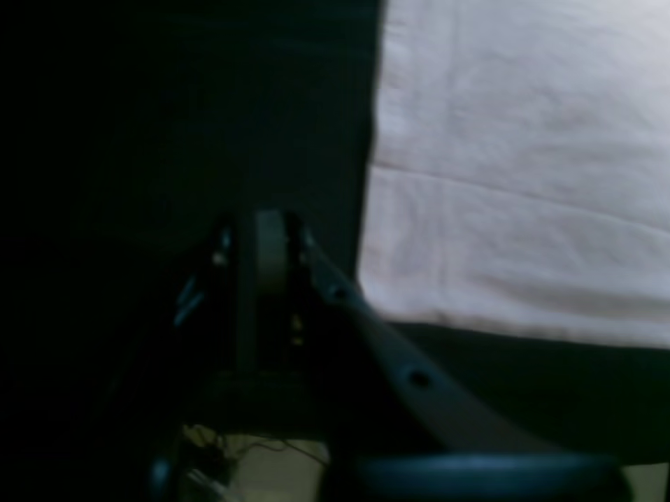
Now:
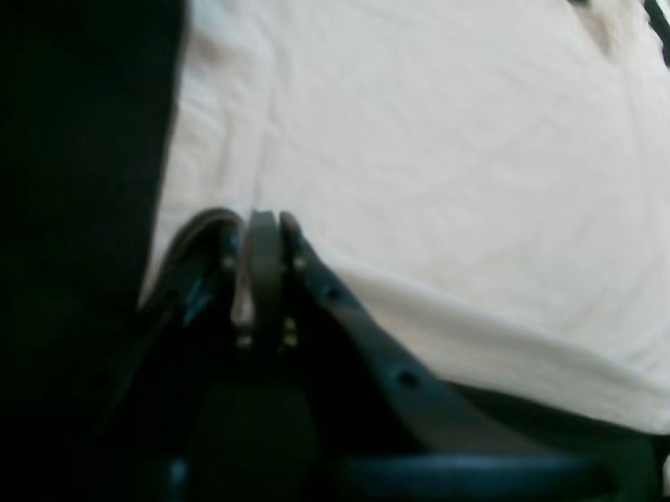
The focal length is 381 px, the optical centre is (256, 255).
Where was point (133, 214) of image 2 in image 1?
[364, 20]
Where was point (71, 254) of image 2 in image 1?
[324, 44]
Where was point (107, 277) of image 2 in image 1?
[348, 62]
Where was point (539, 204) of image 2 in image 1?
out of view
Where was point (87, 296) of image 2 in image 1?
[336, 73]
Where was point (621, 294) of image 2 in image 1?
out of view
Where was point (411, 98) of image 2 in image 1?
out of view
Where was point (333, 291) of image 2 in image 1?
on the gripper
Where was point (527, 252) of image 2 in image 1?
out of view
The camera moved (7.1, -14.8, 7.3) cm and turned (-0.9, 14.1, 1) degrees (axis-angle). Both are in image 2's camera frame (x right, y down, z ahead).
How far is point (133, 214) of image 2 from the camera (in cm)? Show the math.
Match in image 1: (364, 20)
Lens distortion: small
Corrected for the turn = (364, 20) rotated by (0.9, -14.1, -1) degrees = (264, 19)
Shift in y = 19 - 214 = -195 px
Pixels from centre = 19 - 255 = -236 px
Depth = (focal length * move down - pixels from centre * move ahead) / shift = (381 * (-14.8) - (-236) * 7.3) / (-195) = (-5638.8 - (-1722.8)) / (-195) = -3916 / (-195) = 20.1 cm
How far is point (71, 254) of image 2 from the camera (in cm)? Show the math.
Match in image 1: (324, 44)
Lens distortion: small
Corrected for the turn = (324, 44) rotated by (0.9, -14.1, -1) degrees = (226, 38)
Shift in y = 38 - 254 = -216 px
Pixels from centre = 38 - 255 = -217 px
Depth = (focal length * move down - pixels from centre * move ahead) / shift = (381 * (-14.8) - (-217) * 7.3) / (-216) = (-5638.8 - (-1584.1)) / (-216) = -4054.7 / (-216) = 18.8 cm
